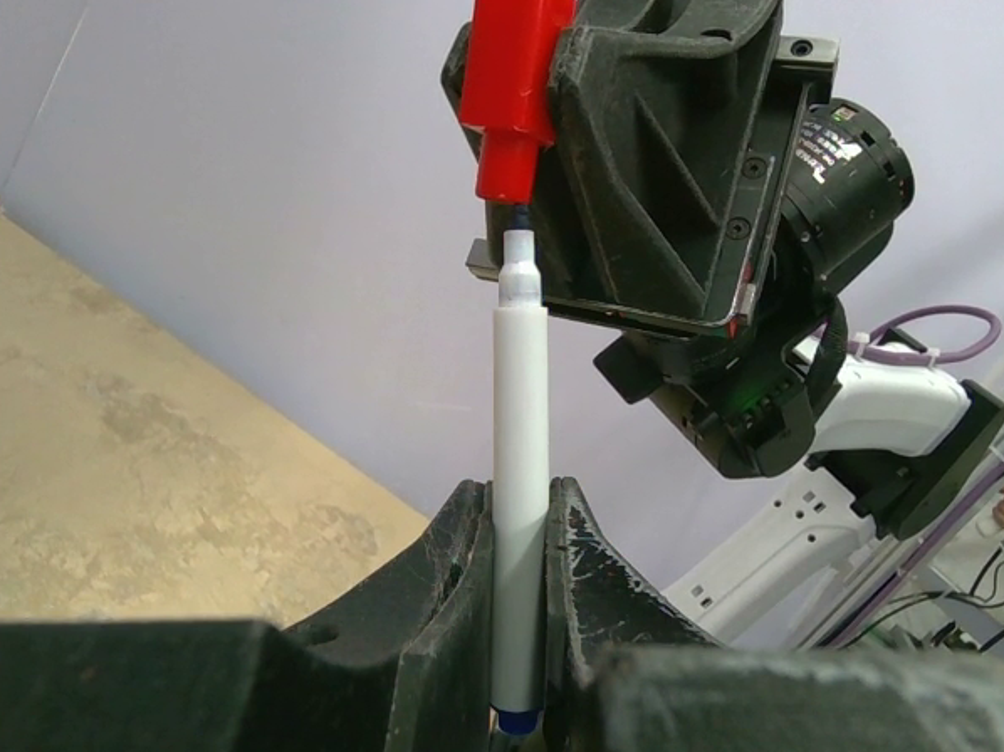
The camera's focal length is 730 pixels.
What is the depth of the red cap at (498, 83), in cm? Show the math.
True size: about 1.3 cm
Opposite edges: (465, 78), (545, 90)
Size in pixels = sqrt((545 - 465)^2 + (90 - 78)^2) = 81 px
Distance from the camera = focal length * true size / size in pixels = 730 * 1.3 / 81 = 11.7 cm
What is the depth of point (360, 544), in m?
0.689
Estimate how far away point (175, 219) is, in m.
0.783
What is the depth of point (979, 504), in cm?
74.9
